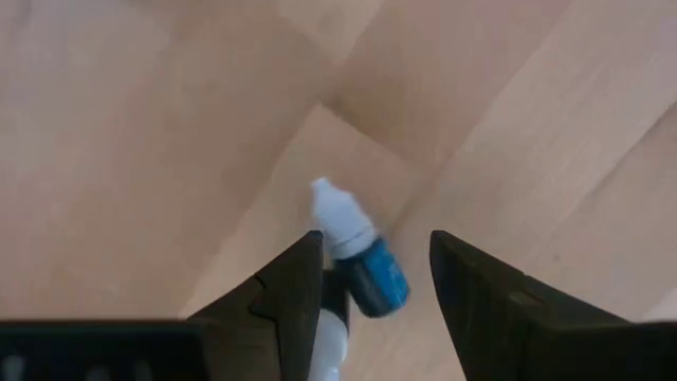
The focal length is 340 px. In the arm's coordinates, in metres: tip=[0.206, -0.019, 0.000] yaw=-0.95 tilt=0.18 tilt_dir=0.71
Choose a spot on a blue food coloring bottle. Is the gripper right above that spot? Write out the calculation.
Blue food coloring bottle: at (360, 254)
Going straight down, the gripper lands at: (371, 245)
Gap right in the picture ≈ -0.004 m
Gap up in the picture ≈ 0.001 m
Picture right, in the arm's axes = (cos(yaw), sin(yaw)) = (cos(-0.95), sin(-0.95)) = (0.582, -0.813)
Picture up, in the arm's axes = (-sin(yaw), cos(yaw)) = (0.813, 0.582)
Move = gap right × picture right + gap up × picture up = -0.004 × (0.582, -0.813) + 0.001 × (0.813, 0.582) = (-0.002, 0.004) m
Target = tip + move = (0.206, -0.019) + (-0.002, 0.004) = (0.204, -0.015) m
Length of the move = √((-0.002)² + 0.004²) = 0.004 m
Lined up (within 0.02 m)? 0.004 < 0.02, so yes
